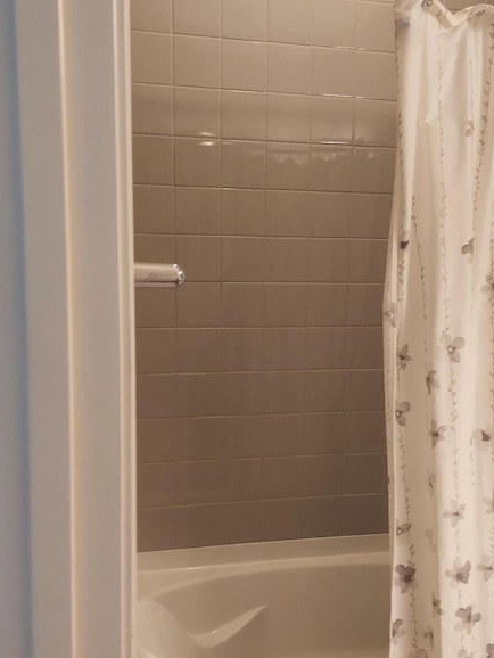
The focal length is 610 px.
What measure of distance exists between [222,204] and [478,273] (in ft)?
2.59

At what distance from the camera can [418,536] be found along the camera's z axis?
43.2 inches

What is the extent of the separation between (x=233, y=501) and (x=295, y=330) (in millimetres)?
522

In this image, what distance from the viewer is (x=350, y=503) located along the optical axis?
181 cm

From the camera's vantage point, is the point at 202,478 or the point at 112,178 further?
the point at 202,478

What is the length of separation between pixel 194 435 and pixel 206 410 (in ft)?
0.26

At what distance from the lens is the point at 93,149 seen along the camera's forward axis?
0.42m

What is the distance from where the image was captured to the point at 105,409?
0.43 meters

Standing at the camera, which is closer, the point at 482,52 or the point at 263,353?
the point at 482,52

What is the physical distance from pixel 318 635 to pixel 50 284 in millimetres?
1552

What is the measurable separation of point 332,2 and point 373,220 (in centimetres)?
59

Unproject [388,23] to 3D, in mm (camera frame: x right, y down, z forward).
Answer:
(395, -850, 1765)

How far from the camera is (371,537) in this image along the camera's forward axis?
181 cm

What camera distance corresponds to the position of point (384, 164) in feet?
5.86

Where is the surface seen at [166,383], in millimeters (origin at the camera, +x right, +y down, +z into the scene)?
(-222, 151, 1680)

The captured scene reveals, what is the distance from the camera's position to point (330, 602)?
1646mm

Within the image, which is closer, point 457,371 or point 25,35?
point 25,35

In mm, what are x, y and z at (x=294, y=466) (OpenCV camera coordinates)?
(139, 404, 1770)

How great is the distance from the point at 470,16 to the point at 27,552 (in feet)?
3.73

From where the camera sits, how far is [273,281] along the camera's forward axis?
173cm

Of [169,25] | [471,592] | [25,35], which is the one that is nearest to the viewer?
[25,35]

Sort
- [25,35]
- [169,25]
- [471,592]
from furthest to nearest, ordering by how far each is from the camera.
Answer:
[169,25] → [471,592] → [25,35]

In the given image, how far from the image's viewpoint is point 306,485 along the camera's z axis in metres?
1.78
